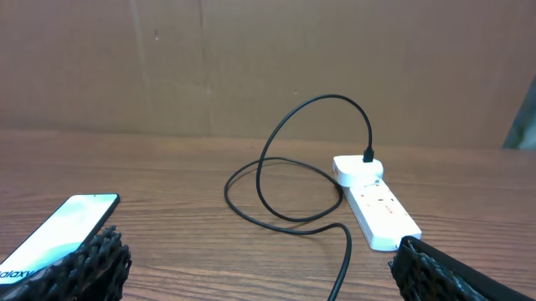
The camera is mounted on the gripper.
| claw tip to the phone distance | 36.3 cm |
